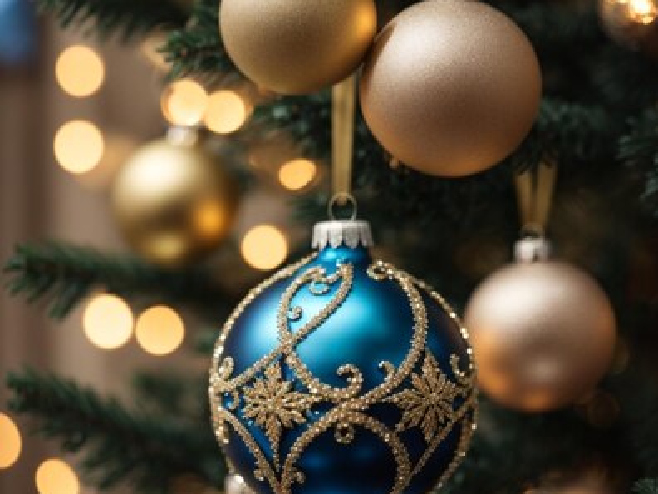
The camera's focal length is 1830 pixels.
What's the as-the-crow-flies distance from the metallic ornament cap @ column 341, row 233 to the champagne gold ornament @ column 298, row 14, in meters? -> 0.073 m
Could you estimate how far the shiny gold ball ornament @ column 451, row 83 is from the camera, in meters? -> 0.570 m
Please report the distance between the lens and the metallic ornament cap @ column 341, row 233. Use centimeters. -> 59.8 cm
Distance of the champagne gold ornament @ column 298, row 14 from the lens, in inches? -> 22.6 in
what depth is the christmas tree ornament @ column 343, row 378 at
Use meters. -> 0.570 m
